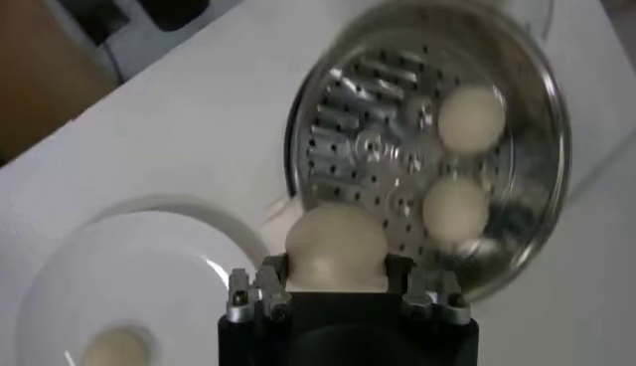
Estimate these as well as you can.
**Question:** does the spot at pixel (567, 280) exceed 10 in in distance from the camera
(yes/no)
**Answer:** yes

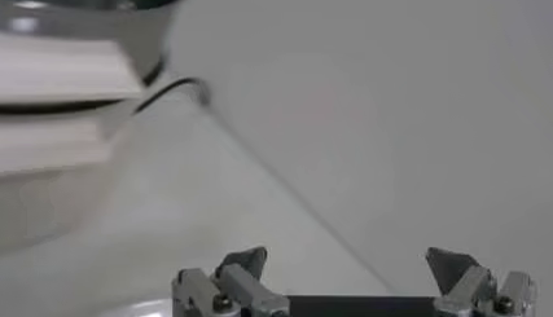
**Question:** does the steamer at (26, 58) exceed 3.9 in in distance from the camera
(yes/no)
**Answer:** yes

